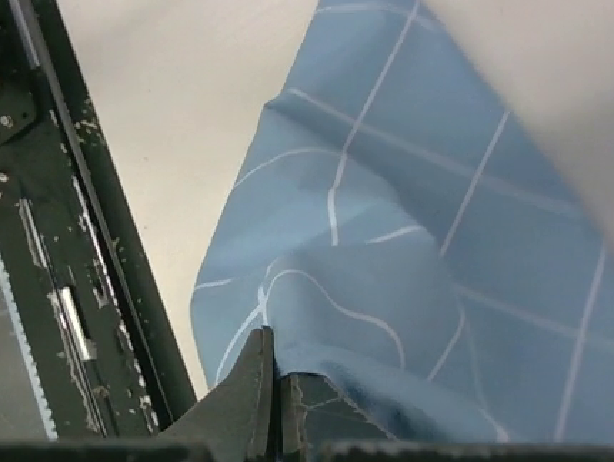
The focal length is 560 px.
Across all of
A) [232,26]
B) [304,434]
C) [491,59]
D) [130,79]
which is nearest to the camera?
[304,434]

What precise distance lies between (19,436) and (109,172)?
0.273 metres

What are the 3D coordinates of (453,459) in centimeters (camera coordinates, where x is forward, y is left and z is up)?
(3.3, -0.9, -1.4)

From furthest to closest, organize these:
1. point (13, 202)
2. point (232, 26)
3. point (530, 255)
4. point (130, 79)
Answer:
point (13, 202) → point (130, 79) → point (232, 26) → point (530, 255)

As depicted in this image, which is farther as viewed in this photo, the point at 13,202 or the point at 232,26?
the point at 13,202

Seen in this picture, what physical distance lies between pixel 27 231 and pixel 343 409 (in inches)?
20.20

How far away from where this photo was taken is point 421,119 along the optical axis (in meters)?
0.382

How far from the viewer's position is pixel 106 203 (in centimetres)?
50.5

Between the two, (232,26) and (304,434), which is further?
(232,26)

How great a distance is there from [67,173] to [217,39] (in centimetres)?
18.7

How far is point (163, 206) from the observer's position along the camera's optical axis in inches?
18.67

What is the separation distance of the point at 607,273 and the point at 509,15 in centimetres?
17.9

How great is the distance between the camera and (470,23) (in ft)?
1.277

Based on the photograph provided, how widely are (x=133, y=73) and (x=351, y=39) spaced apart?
203mm

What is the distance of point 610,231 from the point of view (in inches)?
13.81

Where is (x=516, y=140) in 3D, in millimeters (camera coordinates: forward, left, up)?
(371, -135, 58)

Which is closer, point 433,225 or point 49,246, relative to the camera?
point 433,225

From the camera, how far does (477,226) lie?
367 millimetres

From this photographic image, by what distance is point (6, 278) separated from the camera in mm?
532

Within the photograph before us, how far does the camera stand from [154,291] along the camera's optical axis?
0.477 m

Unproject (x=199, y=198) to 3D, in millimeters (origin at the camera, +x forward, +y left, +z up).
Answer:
(461, 89, 27)

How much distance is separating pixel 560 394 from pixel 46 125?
1.586ft

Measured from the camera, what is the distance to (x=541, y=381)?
0.340 m
